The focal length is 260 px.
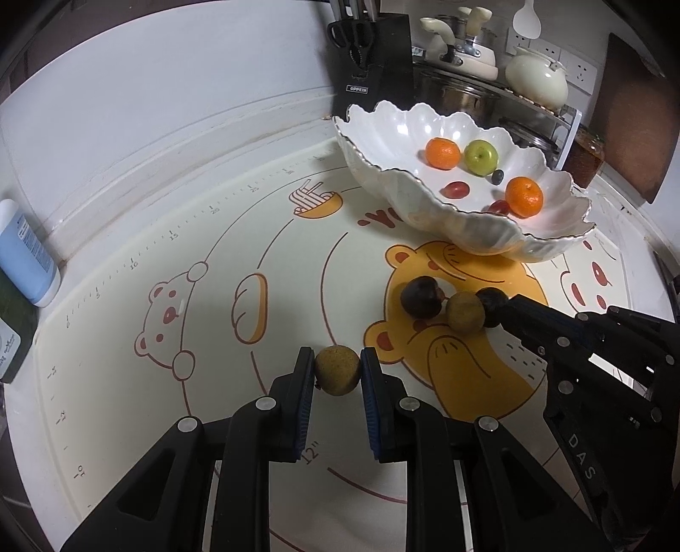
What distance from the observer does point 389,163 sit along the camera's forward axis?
27.5 centimetres

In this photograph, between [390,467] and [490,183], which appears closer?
[390,467]

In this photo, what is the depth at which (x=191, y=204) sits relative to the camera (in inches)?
9.55

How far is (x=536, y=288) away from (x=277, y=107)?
0.43 m

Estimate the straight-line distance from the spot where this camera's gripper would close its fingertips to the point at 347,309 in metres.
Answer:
0.05

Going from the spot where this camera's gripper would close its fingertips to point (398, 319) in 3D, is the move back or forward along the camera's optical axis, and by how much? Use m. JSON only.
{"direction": "forward", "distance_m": 0.036}

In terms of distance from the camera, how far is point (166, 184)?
27.3 cm

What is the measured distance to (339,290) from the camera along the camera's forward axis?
7.06 inches

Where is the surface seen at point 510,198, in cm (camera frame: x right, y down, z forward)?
(18.8, -9.7, 22.6)

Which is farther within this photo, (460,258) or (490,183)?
(490,183)

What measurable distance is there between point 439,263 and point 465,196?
112 mm

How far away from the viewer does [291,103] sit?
1.164ft

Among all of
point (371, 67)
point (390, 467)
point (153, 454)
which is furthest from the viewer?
point (371, 67)

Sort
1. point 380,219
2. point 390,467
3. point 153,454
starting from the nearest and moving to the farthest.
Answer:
point 153,454 < point 390,467 < point 380,219

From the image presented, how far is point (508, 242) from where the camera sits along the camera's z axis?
5.44 inches

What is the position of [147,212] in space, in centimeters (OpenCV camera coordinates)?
(-22.3, -9.0, 24.0)

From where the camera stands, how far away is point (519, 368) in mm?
142

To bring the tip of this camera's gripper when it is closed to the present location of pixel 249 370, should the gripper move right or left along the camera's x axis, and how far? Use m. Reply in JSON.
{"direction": "left", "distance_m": 0.051}

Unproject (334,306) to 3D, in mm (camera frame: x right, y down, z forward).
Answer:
(-1, 12, 171)

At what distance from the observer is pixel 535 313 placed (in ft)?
0.35

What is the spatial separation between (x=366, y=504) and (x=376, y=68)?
506 millimetres

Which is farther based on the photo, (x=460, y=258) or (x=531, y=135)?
(x=531, y=135)

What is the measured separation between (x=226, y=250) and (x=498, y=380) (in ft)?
0.74

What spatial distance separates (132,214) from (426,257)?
1.088ft

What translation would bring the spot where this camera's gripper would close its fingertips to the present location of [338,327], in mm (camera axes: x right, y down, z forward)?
(1, -11, 32)

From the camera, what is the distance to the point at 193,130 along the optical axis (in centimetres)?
26.9

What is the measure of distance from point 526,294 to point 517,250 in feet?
0.19
